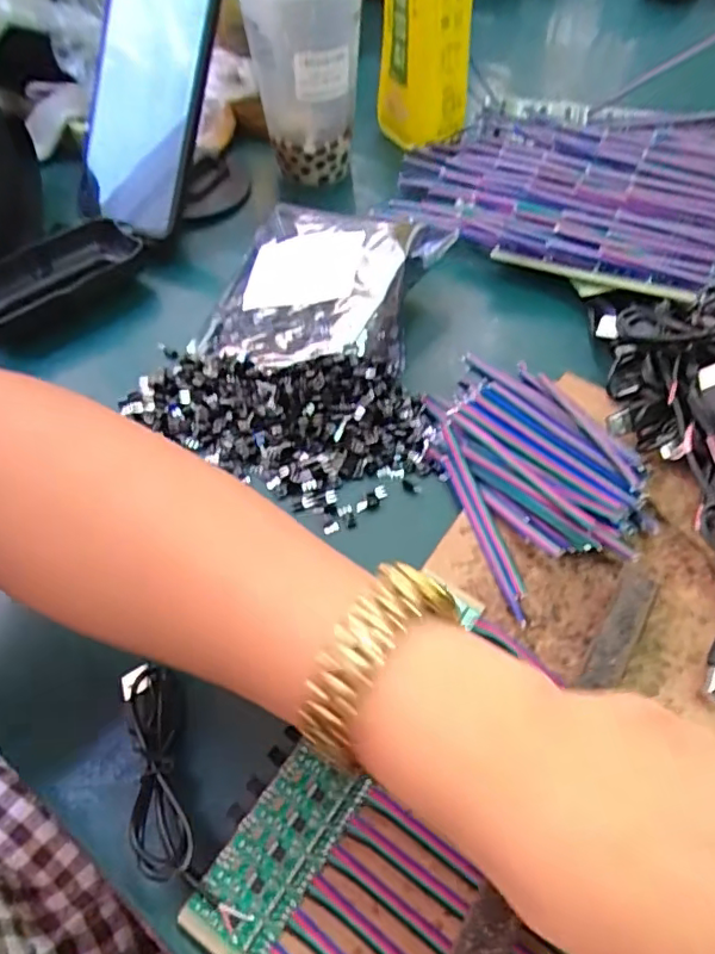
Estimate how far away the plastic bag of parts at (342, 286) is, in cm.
39.0
